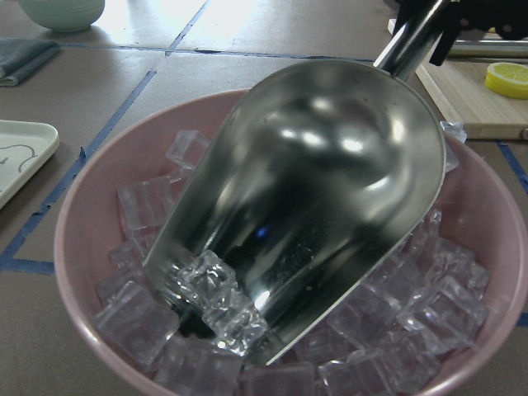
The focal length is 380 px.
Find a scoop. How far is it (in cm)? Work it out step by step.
Position in the image: (319, 172)
Endpoints: (245, 94), (394, 245)
Size in pixels = sqrt((394 - 245)^2 + (245 - 94)^2) = 212 px
True size ≈ 10.3 cm
Depth = focal length * true size / size in pixels = 380 * 10.3 / 212 = 18.5 cm
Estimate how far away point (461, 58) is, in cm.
49.3
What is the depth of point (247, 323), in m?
0.16
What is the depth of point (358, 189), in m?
0.17
